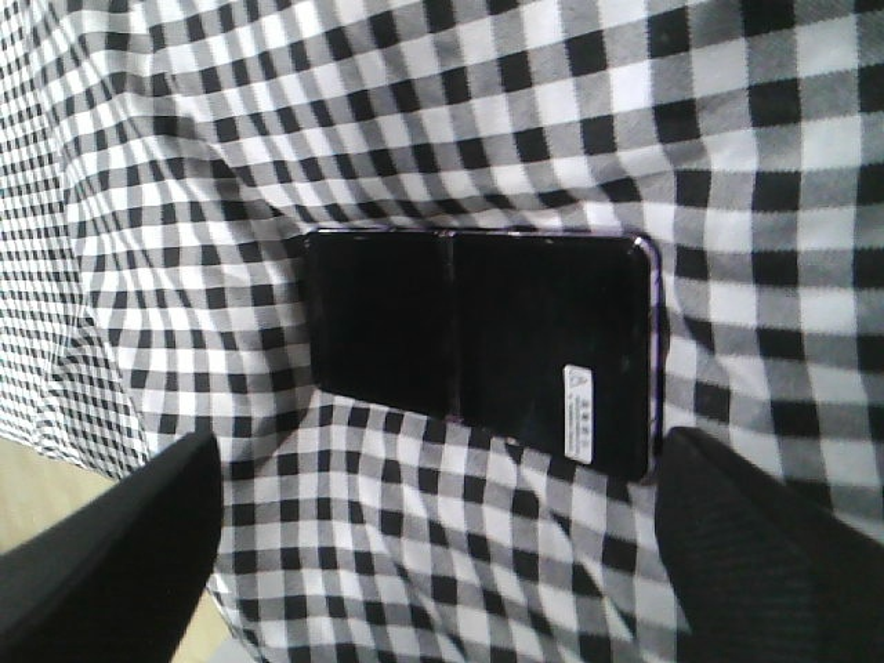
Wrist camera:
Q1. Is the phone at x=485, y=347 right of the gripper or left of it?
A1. That's right.

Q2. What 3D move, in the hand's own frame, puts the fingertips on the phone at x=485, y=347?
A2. You'd move 15 mm to the right, 31 mm down and 128 mm forward.

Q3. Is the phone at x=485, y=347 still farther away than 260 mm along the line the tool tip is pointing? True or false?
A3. False

